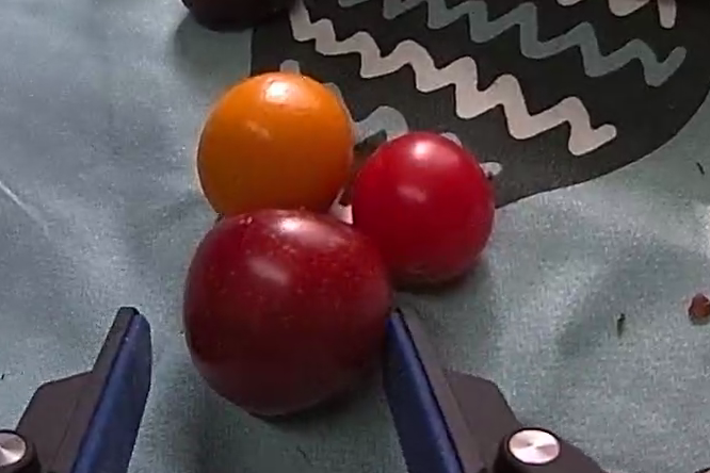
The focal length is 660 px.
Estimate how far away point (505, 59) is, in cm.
17.3
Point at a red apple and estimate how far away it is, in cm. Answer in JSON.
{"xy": [285, 302], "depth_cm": 10.8}
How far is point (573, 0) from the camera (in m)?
0.177
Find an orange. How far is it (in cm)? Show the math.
Pixel: (278, 139)
Opposite edges: (197, 146), (353, 139)
Apparent size = √((353 − 197)² + (146 − 139)²) = 156 px
Physical size ≈ 3.4 cm
Depth = focal length × physical size / apparent size = 660 × 3.4 / 156 = 14.4 cm
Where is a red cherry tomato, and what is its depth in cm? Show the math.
Pixel: (421, 191)
Opposite edges: (381, 146), (469, 267)
Apparent size = √((469 − 381)² + (267 − 146)²) = 150 px
Physical size ≈ 3.1 cm
Depth = focal length × physical size / apparent size = 660 × 3.1 / 150 = 13.6 cm
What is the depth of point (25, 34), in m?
0.237
